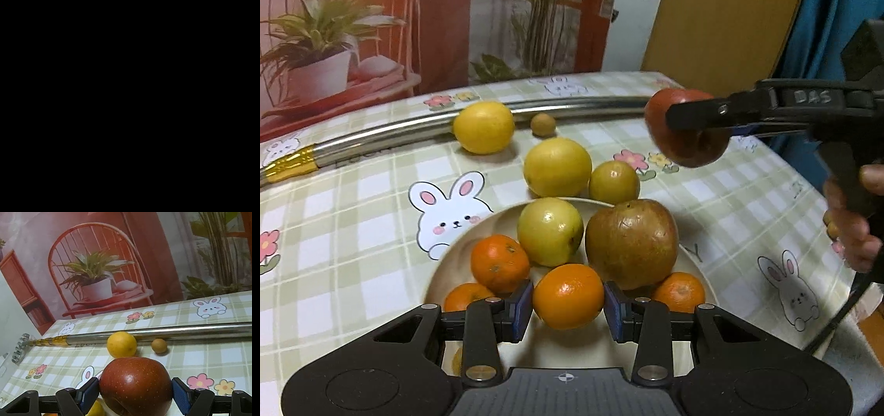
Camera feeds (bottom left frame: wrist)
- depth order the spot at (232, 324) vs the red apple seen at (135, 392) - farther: the spot at (232, 324)
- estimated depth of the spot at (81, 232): 23 inches
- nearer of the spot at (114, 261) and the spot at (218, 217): the spot at (218, 217)
